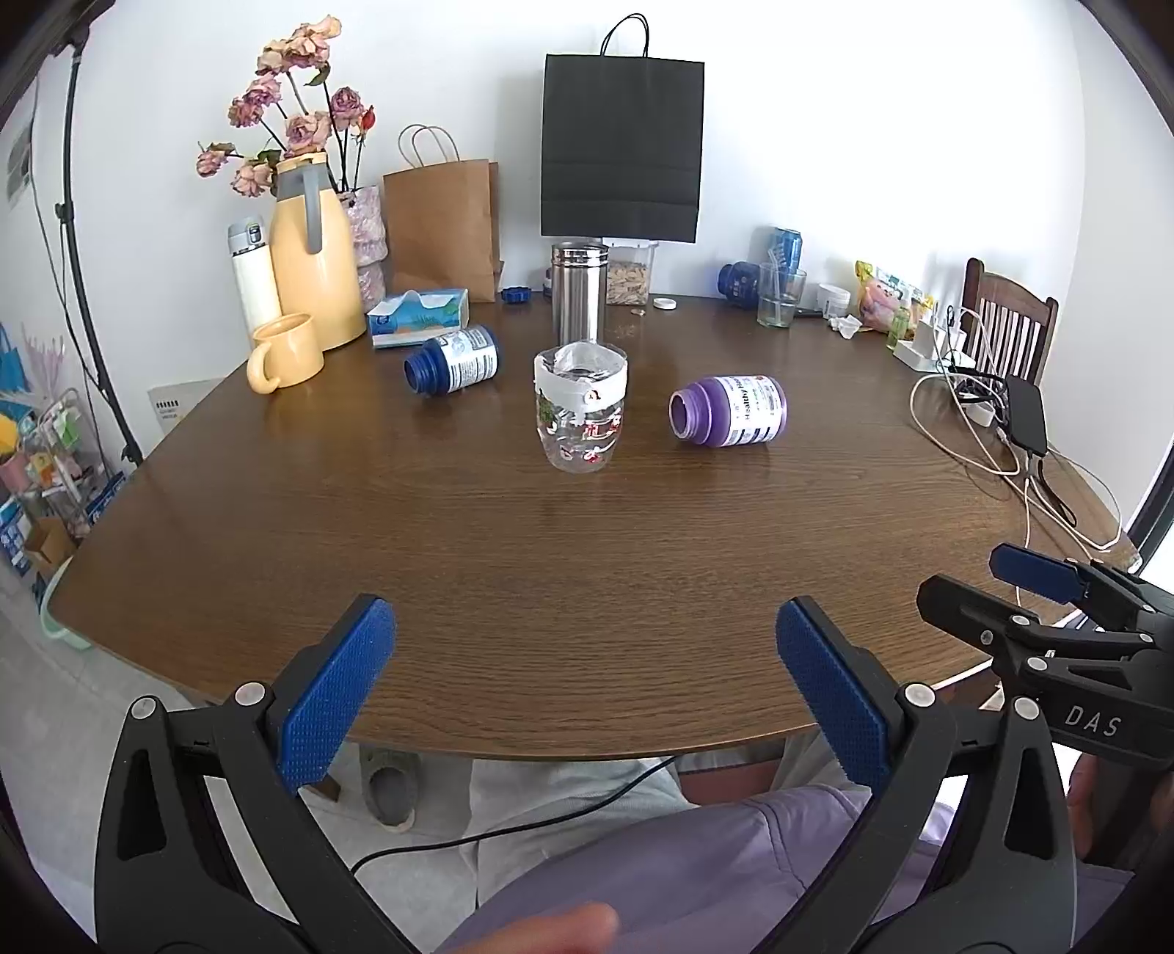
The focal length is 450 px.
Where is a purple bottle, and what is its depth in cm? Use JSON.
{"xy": [731, 412], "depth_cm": 36.8}
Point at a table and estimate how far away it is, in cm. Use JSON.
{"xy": [588, 558], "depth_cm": 29.6}
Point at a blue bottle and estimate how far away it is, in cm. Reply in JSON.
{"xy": [452, 360], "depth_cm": 43.8}
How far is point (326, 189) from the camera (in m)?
0.473
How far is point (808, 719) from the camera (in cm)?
19.7
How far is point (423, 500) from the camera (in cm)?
33.7
